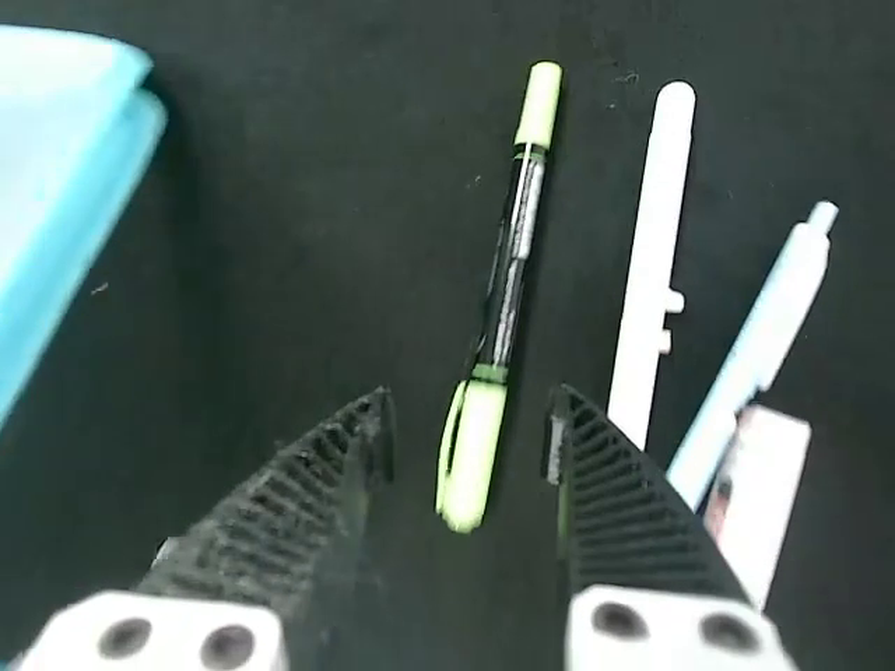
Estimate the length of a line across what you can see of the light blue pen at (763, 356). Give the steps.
Real size ≈ 1.5 cm
Opposite edges: (734, 341), (780, 365)
Size in pixels = √((780 - 734)² + (365 - 341)²) = 52 px
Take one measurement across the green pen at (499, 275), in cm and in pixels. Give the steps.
Real size ≈ 14.5 cm
Opposite edges: (454, 530), (537, 64)
Size in pixels = √((537 - 454)² + (530 - 64)²) = 473 px
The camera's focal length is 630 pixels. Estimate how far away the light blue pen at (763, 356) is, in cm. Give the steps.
Distance = focal length · real size / size in pixels = 630 · 1.5 / 52 = 18.2 cm
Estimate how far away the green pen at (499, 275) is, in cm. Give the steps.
Distance = focal length · real size / size in pixels = 630 · 14.5 / 473 = 19.3 cm
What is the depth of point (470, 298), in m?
0.20
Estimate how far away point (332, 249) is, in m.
0.20
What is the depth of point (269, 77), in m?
0.20
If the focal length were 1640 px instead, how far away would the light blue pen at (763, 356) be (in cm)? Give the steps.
Distance = focal length · real size / size in pixels = 1640 · 1.5 / 52 = 47.3 cm
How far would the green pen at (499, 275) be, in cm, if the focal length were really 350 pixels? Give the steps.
Distance = focal length · real size / size in pixels = 350 · 14.5 / 473 = 10.7 cm
